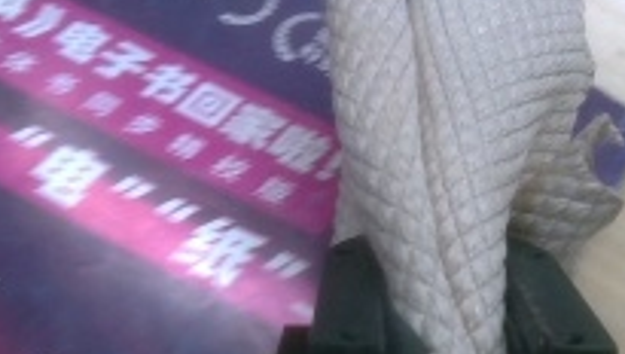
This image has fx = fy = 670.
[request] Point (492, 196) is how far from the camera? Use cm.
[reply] 8.3
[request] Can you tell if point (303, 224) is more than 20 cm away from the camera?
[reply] No.
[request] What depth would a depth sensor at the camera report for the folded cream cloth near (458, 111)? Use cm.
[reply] 8.6
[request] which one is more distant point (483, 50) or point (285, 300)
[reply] point (285, 300)
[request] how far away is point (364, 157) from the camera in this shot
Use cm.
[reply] 8.5
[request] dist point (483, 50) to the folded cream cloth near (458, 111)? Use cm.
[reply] 1.0
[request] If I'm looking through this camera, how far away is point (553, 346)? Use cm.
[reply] 6.5
